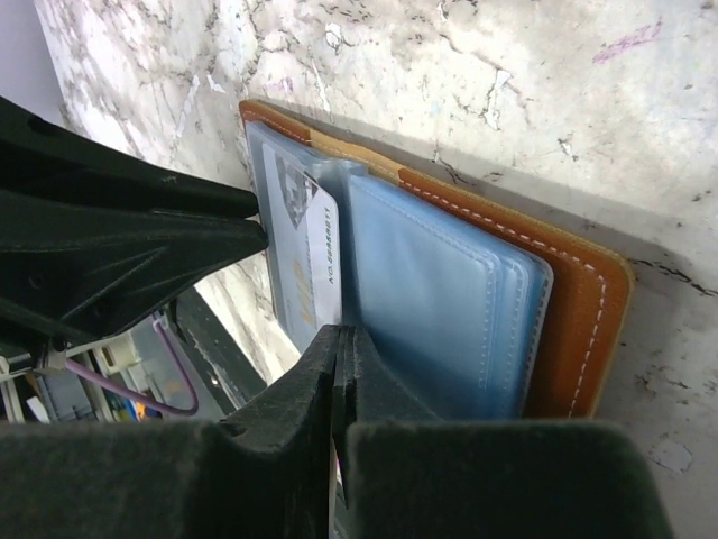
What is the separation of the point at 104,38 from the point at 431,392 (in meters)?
0.353

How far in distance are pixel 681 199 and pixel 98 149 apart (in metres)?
0.176

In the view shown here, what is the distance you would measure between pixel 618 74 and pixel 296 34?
103 mm

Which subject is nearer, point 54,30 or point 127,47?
point 127,47

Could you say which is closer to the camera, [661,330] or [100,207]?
[661,330]

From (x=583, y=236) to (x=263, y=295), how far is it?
0.618ft

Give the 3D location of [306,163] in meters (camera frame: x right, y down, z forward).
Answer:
(-0.015, -0.031, 0.142)

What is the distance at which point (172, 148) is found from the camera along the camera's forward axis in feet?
0.985

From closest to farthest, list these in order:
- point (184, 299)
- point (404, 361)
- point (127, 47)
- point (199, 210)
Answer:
point (404, 361) < point (199, 210) < point (127, 47) < point (184, 299)

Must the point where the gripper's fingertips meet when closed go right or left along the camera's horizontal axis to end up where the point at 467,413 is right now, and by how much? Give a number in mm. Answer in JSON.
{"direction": "right", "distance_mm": 30}

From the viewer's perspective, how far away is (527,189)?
10.1 cm

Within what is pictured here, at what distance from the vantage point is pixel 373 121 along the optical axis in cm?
13.5

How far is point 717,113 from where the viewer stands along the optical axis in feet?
0.230

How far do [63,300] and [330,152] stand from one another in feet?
0.369

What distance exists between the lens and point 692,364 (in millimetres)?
85

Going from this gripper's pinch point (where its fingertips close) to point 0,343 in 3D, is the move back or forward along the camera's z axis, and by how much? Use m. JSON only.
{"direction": "forward", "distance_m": 0.023}

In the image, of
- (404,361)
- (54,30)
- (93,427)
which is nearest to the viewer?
(93,427)

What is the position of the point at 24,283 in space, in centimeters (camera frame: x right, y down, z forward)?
(-11.2, 0.5, 16.3)

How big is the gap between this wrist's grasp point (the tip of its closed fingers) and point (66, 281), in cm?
10.6

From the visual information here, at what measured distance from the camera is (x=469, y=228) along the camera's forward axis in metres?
0.102

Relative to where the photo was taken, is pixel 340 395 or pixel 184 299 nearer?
pixel 340 395

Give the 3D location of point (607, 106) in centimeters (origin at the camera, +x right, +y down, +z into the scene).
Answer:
(4.3, -2.8, 8.2)

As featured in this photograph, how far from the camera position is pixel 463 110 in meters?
0.108

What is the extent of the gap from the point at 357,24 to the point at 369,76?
0.014 m

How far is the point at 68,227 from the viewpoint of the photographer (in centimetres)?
15.3

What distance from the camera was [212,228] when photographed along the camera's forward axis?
180 mm

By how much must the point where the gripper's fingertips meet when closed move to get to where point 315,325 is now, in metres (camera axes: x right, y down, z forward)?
(-0.011, 0.000, 0.023)
